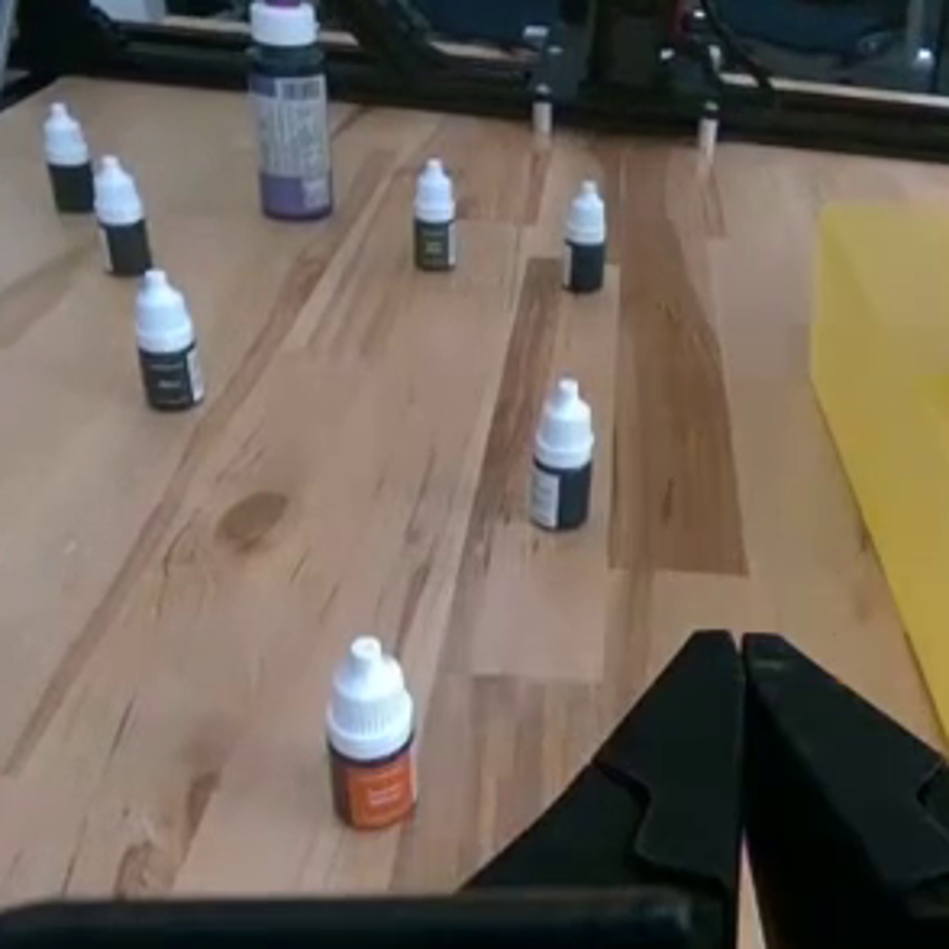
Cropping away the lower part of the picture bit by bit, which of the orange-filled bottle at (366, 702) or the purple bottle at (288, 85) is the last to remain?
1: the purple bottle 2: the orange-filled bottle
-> 1
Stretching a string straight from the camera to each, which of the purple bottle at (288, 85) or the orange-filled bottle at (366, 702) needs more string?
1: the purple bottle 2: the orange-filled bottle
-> 1
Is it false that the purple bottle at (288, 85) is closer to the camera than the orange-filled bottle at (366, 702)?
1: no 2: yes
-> 2
